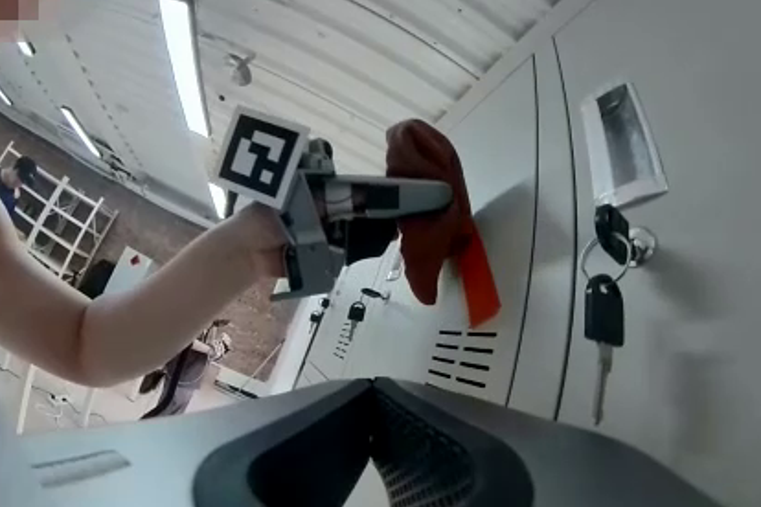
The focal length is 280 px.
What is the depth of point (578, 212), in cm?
15.0
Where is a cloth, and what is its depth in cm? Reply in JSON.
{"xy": [420, 151], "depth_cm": 22.4}
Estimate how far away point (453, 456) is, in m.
0.06
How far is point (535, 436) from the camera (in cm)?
6.1
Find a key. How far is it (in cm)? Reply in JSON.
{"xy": [603, 298], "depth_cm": 8.1}
